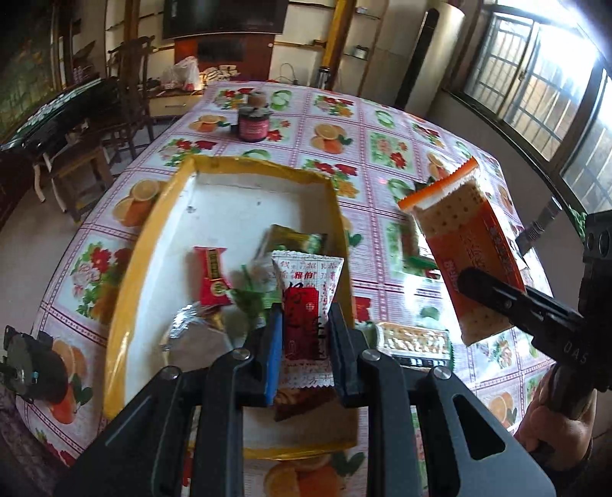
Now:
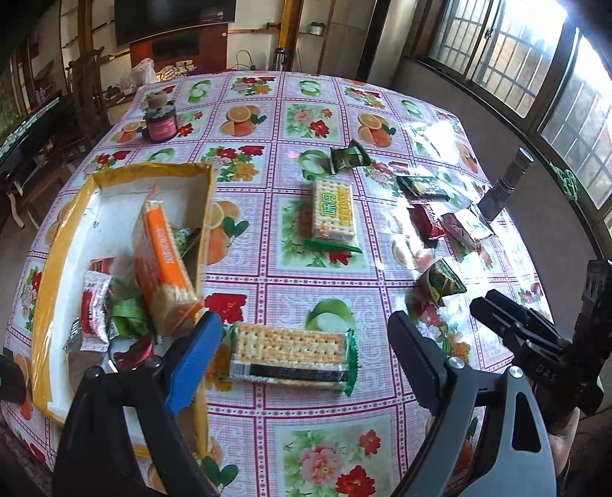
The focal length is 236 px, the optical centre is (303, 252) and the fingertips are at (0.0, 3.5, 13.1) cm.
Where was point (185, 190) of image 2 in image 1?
[295, 195]
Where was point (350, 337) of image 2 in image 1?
[449, 336]
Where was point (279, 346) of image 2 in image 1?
[408, 339]
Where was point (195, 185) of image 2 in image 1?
[307, 192]
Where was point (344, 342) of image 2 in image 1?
[447, 338]
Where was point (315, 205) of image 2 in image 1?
[414, 229]
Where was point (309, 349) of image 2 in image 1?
[427, 342]
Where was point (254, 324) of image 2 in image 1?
[387, 323]
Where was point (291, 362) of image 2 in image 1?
[417, 352]
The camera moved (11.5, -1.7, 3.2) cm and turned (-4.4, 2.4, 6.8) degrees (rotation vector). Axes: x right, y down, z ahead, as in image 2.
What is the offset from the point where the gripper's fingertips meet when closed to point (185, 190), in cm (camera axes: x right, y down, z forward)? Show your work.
Same point in image 1: (295, 195)
Lens distortion: too large to triangulate
Depth by eye: about 25.2 cm
Right of the camera: about -14.3 cm
Down from the camera: about -7.5 cm
Offset = (right, down, depth) - fingertips = (-14.3, -7.5, 25.2) - (0.0, 3.5, 13.1) = (-14.3, -11.0, 12.1) cm
Between the fingers? no
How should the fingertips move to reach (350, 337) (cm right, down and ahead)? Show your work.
Same point in image 1: (449, 336)
Lens distortion: too large to triangulate
Depth by eye: about 18.5 cm
Right of the camera: about 3.9 cm
Down from the camera: about 7.1 cm
Offset = (right, down, depth) - fingertips = (3.9, 7.1, 18.5) - (0.0, 3.5, 13.1) = (3.9, 3.6, 5.4) cm
Between the fingers? no
